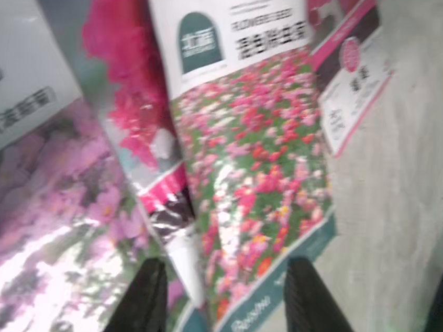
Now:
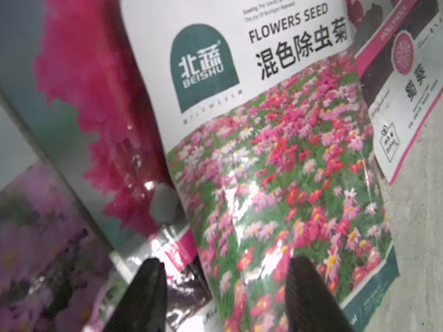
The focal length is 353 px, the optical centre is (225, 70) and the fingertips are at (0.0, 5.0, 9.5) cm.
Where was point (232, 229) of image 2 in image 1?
[212, 168]
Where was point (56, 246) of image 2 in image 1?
[90, 158]
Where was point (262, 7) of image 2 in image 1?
[243, 6]
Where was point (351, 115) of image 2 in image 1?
[305, 98]
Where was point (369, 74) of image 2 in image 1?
[322, 68]
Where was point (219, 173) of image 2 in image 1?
[204, 124]
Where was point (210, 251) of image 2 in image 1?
[195, 180]
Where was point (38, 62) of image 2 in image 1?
[84, 29]
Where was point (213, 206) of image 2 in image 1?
[200, 148]
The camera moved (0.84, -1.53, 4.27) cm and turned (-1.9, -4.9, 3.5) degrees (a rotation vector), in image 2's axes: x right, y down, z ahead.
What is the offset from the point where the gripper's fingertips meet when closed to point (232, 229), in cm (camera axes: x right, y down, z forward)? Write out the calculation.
Same point in image 1: (212, 168)
Lens distortion: small
With the camera's turn undone = (212, 168) rotated by (1.9, 4.9, -3.5) degrees = (248, 155)
Parallax in y = 155 - 229 = -74 px
Pixels from centre = 155 - 70 = 85 px
Depth = (focal length * move down - pixels from centre * move ahead) / parallax = (353 * (-1.53) - 85 * 4.27) / (-74) = (-540.09 - 362.95) / (-74) = -903.04 / (-74) = 12.2 cm
Right of the camera ~ 0.3 cm
Down from the camera ~ 5.1 cm
Offset = (right, down, depth) - fingertips = (0.3, 5.1, 12.2) - (0.0, 5.0, 9.5) = (0.3, 0.1, 2.7) cm
Would closing now pinch that exact spot? no
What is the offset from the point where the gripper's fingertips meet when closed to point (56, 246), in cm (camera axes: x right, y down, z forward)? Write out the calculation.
Same point in image 1: (90, 158)
Lens distortion: small
With the camera's turn undone = (90, 158) rotated by (1.9, 4.9, -3.5) degrees = (129, 150)
Parallax in y = 150 - 246 = -96 px
Pixels from centre = 150 - 70 = 80 px
Depth = (focal length * move down - pixels from centre * move ahead) / parallax = (353 * (-1.53) - 80 * 4.27) / (-96) = (-540.09 - 341.6) / (-96) = -881.69 / (-96) = 9.2 cm
Right of the camera ~ -4.4 cm
Down from the camera ~ 4.3 cm
Offset = (right, down, depth) - fingertips = (-4.4, 4.3, 9.2) - (0.0, 5.0, 9.5) = (-4.4, -0.7, -0.3) cm
Would closing now pinch that exact spot? maybe
